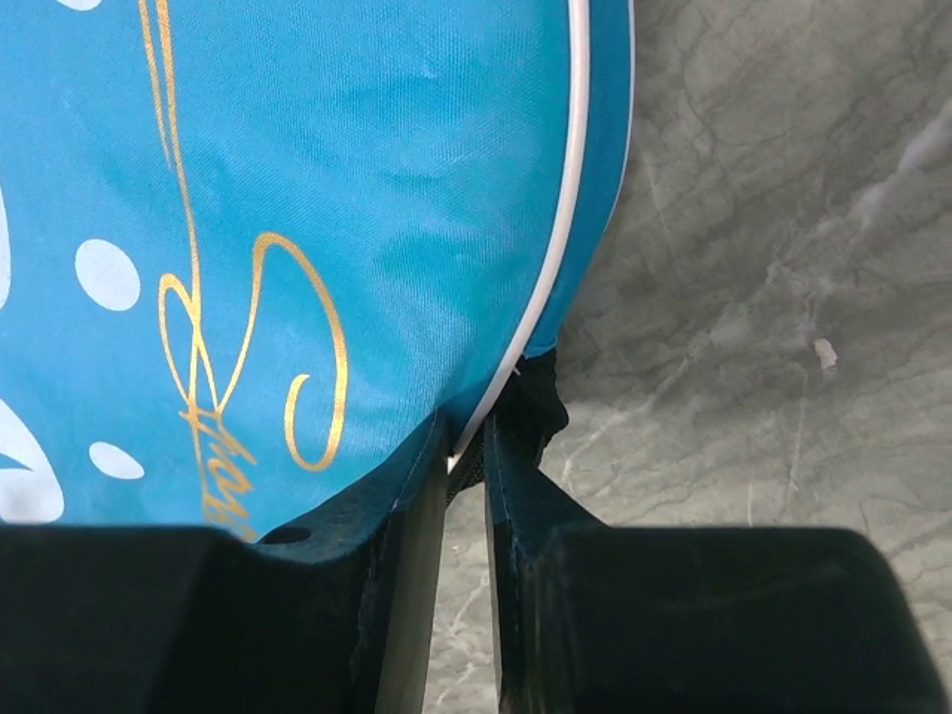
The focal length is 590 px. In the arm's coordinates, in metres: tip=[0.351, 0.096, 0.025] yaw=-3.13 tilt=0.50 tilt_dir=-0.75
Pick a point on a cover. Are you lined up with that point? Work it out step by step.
Cover: at (372, 194)
Where the gripper would land: (466, 426)
Offset right in the picture: about -0.023 m
Offset up in the picture: about 0.056 m
Picture right, in the arm's axes = (cos(yaw), sin(yaw)) = (cos(-3.13), sin(-3.13)) = (-1.000, -0.012)
Picture up, in the arm's axes = (-sin(yaw), cos(yaw)) = (0.012, -1.000)
Move = offset right * picture right + offset up * picture up = -0.023 * (-1.000, -0.012) + 0.056 * (0.012, -1.000) = (0.024, -0.056) m
New position = tip + move = (0.351, 0.096) + (0.024, -0.056) = (0.375, 0.040) m
Distance to move = sqrt(0.024^2 + (-0.056)^2) = 0.061 m
Lined up (within 0.02 m)? 0.061 >= 0.02, so no
